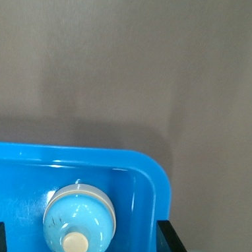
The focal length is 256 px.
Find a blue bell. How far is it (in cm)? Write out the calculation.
Pixel: (78, 223)
Edge pixels: (43, 222), (115, 222)
Size in the image = 115 - 43 = 72 px
Actual size ≈ 5.8 cm
Distance from the camera = focal length × actual size / size in the image = 256 × 5.8 / 72 = 20.6 cm
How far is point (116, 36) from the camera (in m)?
0.207
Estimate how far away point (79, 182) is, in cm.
23.0
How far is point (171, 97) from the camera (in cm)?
21.4
